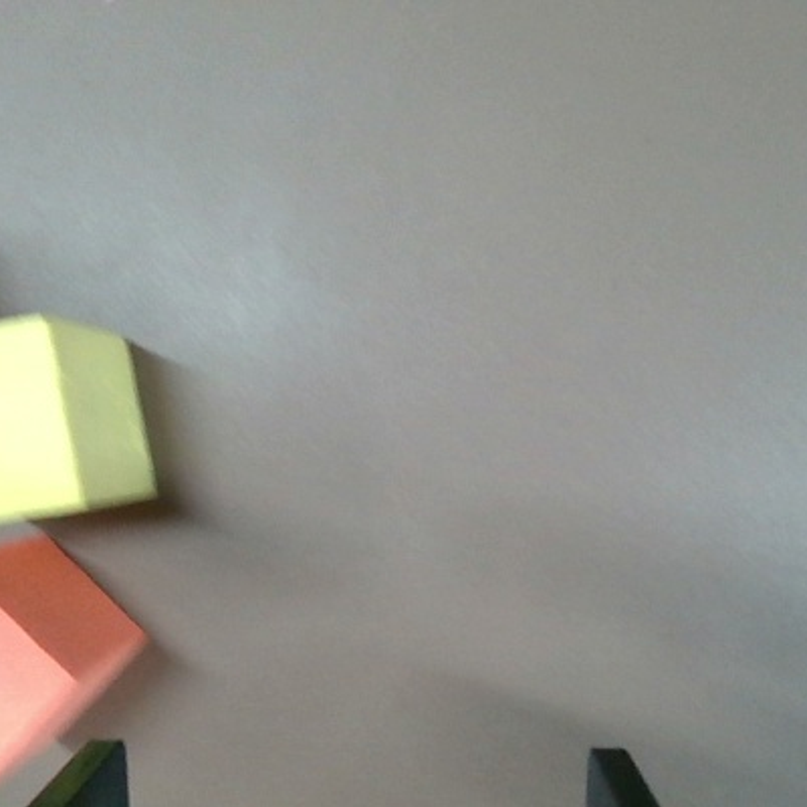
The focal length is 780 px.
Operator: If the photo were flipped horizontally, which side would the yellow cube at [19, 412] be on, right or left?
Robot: right
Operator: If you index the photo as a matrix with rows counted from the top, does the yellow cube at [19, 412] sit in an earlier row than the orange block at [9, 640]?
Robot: yes
